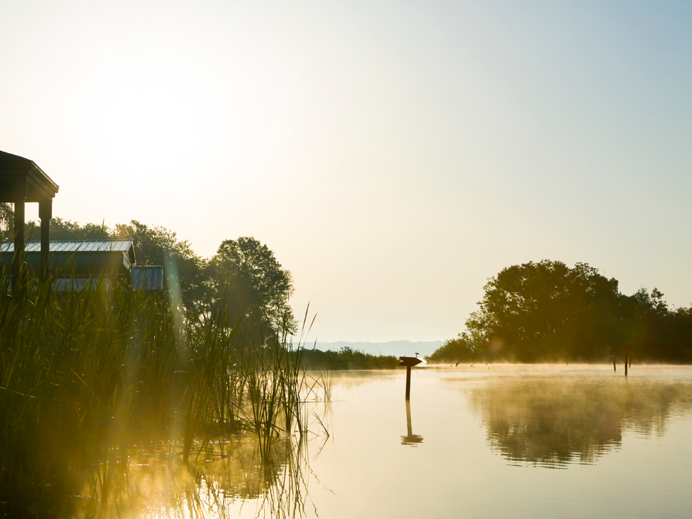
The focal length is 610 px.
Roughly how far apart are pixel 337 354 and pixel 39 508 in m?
24.3

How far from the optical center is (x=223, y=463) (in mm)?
5207

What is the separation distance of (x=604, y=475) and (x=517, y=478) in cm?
70

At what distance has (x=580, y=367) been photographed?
32961mm

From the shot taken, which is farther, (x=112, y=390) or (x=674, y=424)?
(x=674, y=424)

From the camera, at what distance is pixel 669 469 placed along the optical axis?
16.7 ft

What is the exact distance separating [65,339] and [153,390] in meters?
1.83

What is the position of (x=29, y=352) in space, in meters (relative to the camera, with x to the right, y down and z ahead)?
(-1.80, 0.53, 3.44)

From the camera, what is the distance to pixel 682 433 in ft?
23.0

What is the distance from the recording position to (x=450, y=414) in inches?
358

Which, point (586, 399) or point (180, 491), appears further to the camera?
point (586, 399)

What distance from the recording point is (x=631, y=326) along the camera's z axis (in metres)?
40.1

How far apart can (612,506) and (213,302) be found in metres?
46.6

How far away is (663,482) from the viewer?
4620 mm

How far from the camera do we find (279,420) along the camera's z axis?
802 cm

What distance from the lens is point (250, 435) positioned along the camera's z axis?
22.8 feet

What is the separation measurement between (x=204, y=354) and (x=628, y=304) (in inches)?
1759

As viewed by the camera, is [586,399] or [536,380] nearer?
[586,399]

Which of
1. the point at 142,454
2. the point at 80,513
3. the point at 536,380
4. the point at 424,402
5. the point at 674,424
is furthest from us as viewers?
the point at 536,380

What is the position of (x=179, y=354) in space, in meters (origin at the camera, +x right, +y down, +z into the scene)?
(-1.68, 0.96, 6.12)

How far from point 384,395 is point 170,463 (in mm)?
8020

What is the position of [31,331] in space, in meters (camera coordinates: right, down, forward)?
(-1.80, 0.41, 3.45)

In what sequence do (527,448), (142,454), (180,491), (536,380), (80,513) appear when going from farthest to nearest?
(536,380)
(527,448)
(142,454)
(180,491)
(80,513)
